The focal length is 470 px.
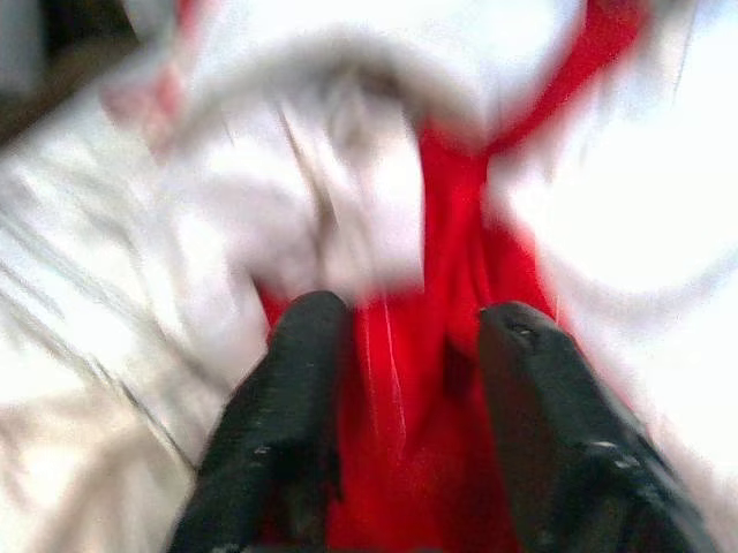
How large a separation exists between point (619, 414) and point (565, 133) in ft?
0.55

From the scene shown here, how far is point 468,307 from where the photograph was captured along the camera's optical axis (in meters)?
0.12

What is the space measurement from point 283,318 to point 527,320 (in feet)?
0.15

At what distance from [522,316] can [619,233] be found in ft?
0.39

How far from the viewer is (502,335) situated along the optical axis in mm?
82

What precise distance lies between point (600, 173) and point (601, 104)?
0.04 m

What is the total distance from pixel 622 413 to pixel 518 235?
0.09 meters

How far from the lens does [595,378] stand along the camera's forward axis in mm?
71

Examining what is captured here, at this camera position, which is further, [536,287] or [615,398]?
[536,287]

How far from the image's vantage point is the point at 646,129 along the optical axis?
20.9 cm

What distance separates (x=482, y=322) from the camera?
95mm

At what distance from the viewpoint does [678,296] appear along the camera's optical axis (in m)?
0.16

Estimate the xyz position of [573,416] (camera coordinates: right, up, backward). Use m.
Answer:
(0.028, -0.019, -0.063)

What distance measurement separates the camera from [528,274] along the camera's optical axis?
0.14 metres

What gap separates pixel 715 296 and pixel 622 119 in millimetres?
93

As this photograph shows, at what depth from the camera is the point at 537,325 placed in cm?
8.3

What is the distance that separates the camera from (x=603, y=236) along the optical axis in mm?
178

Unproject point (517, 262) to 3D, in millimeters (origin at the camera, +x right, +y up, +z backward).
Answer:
(45, 5, -141)

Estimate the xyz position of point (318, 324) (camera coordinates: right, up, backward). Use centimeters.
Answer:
(-0.9, -0.8, -8.3)
